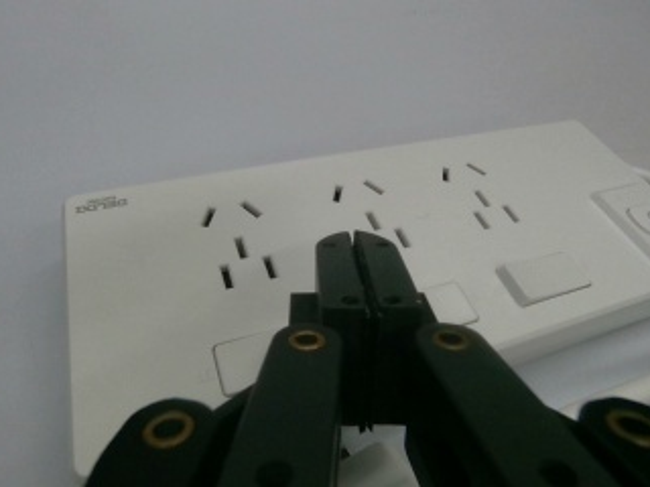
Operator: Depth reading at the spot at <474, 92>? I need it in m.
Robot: around 0.254 m
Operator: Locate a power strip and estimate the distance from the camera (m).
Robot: <443, 242>, 0.143 m
